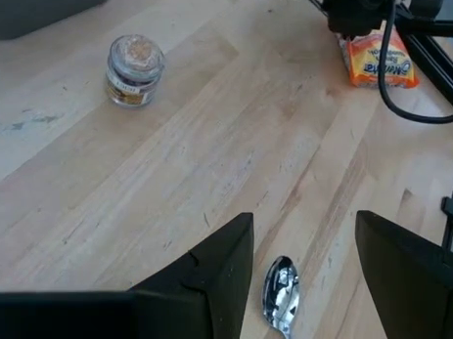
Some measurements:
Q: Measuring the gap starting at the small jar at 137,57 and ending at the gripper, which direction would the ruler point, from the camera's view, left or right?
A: Right
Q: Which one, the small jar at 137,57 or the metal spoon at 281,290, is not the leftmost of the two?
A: The metal spoon
